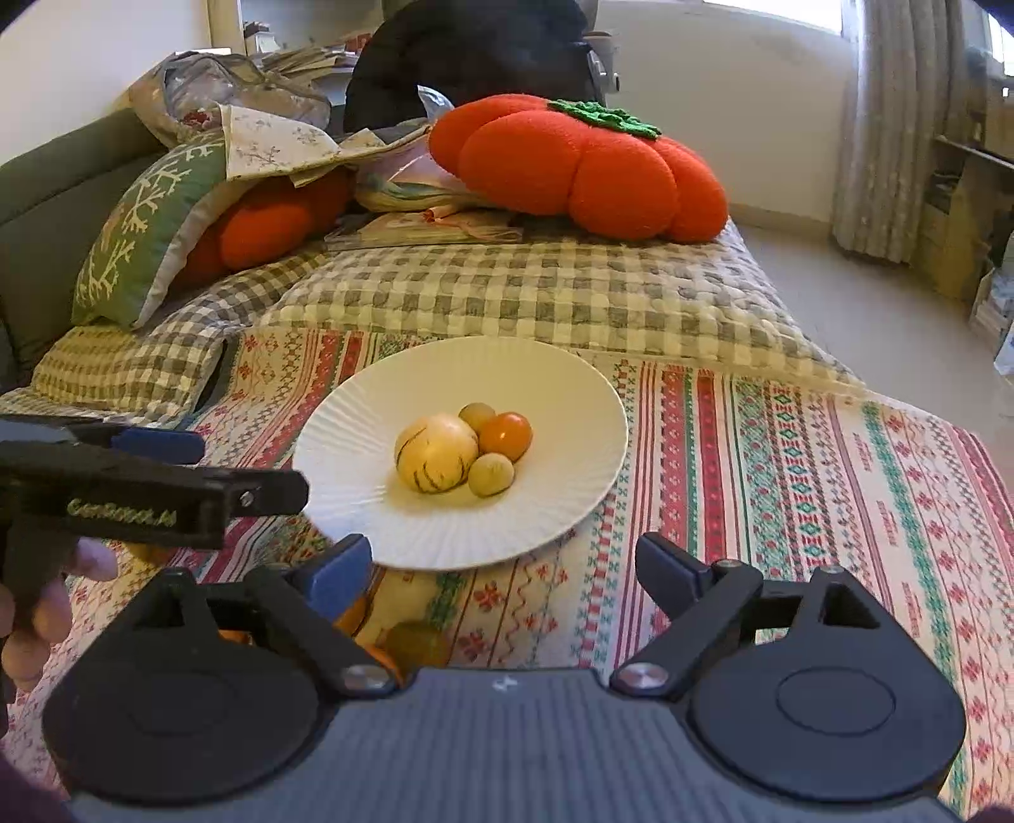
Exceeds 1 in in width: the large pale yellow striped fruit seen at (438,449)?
yes
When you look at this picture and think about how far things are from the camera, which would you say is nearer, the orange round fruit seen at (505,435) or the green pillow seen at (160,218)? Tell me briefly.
The orange round fruit.
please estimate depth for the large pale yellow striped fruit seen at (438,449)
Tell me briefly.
11.2 in.
